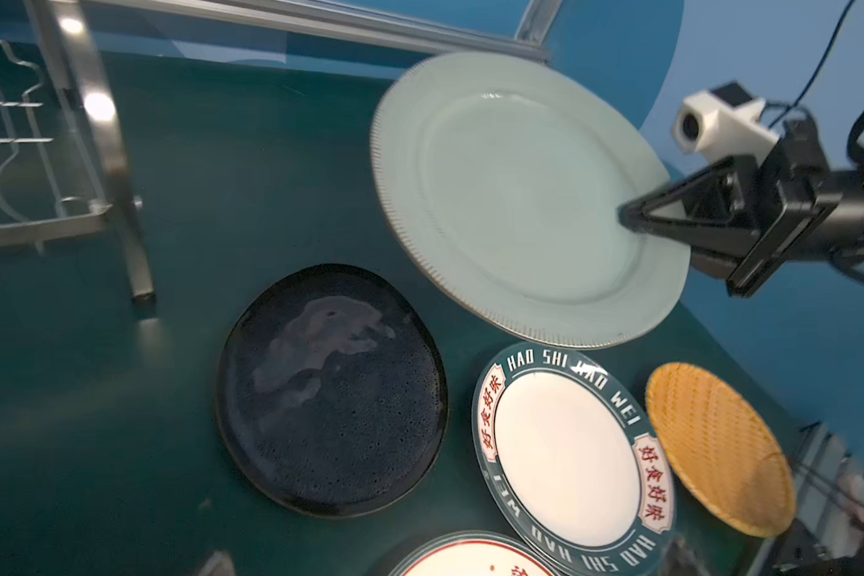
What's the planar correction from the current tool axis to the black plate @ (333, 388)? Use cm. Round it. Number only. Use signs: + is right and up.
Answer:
(-8, -9)
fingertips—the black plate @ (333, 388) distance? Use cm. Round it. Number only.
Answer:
23
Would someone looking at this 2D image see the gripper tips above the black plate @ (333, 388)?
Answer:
no
